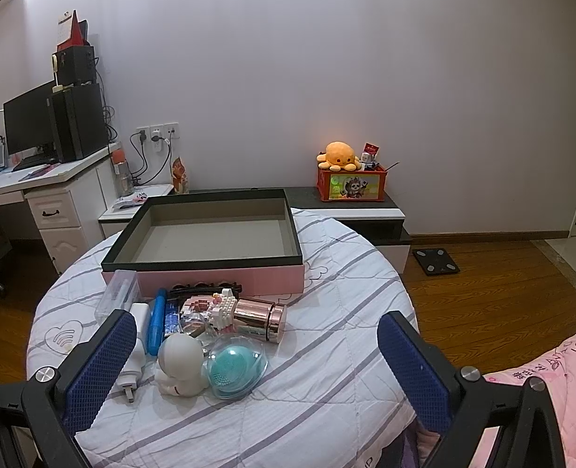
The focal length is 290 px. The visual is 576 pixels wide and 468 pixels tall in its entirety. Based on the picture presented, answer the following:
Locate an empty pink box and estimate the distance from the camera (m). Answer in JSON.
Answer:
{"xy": [208, 239], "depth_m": 0.505}

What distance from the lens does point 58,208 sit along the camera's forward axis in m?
0.99

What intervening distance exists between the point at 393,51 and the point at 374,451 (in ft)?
5.39

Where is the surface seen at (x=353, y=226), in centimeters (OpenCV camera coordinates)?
(30.3, -3.6, 131.5)

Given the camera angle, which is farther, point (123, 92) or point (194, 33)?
point (123, 92)

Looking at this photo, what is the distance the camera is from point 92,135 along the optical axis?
1.16m

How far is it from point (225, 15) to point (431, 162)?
1411 mm

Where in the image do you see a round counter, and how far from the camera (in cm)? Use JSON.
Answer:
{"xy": [307, 402], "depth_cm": 24.7}

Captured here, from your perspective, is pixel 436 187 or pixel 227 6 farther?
pixel 436 187

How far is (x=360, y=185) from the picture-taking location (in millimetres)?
1385

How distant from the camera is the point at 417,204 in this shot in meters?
1.70

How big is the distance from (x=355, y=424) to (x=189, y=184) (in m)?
1.53

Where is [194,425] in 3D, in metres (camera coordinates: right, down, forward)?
(-0.082, 0.180, 0.217)

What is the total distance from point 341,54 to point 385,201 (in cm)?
79.3

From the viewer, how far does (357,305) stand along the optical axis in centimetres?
36.8

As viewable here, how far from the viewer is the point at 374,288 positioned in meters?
0.39

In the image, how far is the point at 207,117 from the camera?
1.38 m

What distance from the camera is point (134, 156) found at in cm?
143.1

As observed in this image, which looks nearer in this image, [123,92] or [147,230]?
[147,230]
